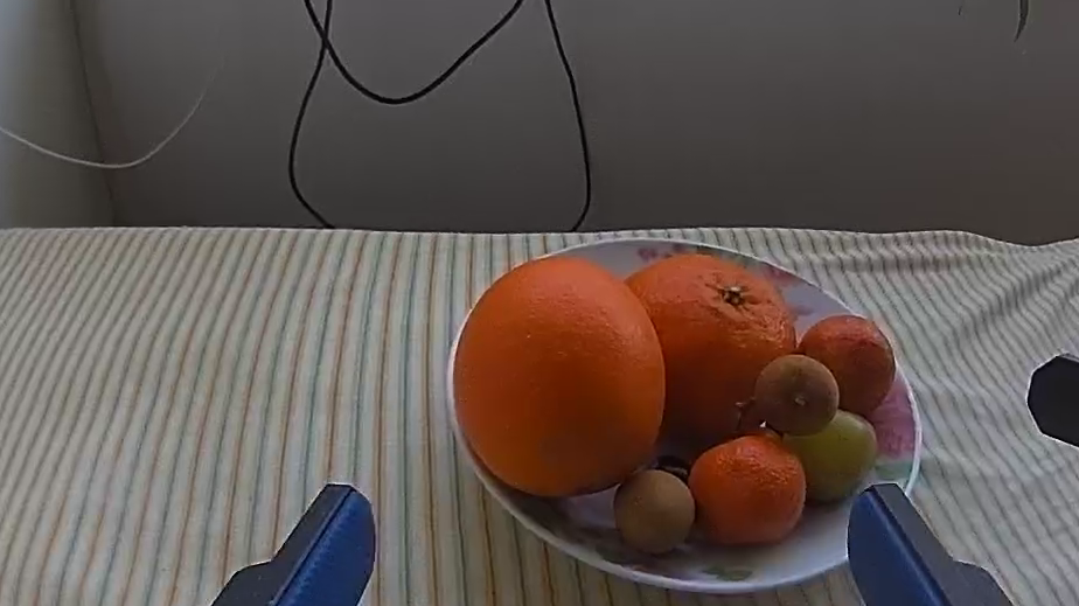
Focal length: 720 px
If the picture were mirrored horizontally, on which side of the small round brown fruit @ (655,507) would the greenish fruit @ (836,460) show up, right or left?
Left

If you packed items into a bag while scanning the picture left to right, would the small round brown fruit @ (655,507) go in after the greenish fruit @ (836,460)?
No

